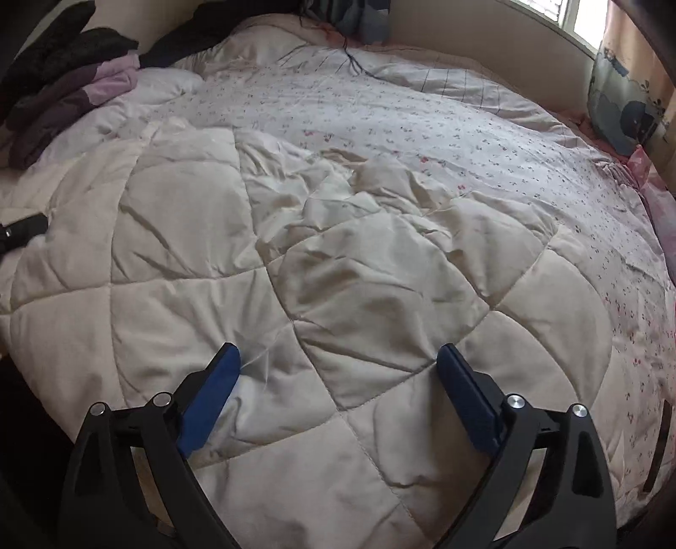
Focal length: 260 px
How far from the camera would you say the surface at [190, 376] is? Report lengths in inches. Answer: ~3.2 inches
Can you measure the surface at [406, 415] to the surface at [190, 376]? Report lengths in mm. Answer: ~92 millimetres
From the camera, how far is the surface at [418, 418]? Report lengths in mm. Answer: ~99 millimetres
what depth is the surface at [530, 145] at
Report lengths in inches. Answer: ~16.3 inches
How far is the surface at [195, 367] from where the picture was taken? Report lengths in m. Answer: ~0.106 metres
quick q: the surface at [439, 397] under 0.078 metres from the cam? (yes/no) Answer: no
